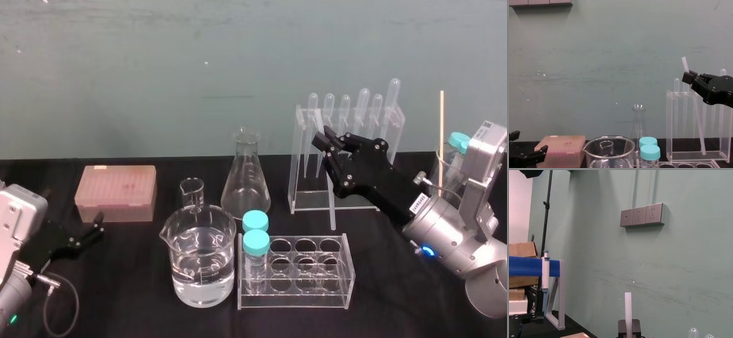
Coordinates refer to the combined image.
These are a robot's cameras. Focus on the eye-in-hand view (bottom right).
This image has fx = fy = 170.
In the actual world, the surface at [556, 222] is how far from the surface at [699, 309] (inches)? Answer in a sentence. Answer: The actual distance between the surface at [556, 222] and the surface at [699, 309] is close to 60.3in.
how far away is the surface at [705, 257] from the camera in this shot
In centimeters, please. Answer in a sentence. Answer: The estimated depth of the surface at [705, 257] from the camera is 63.0cm.
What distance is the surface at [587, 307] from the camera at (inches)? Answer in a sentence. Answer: In camera coordinates, the surface at [587, 307] has a depth of 46.2in.
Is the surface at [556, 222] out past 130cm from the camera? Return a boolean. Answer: True
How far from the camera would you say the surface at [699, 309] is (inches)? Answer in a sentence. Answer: Looking through the camera, the surface at [699, 309] is about 24.6in away.
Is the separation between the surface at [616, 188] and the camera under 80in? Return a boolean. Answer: True
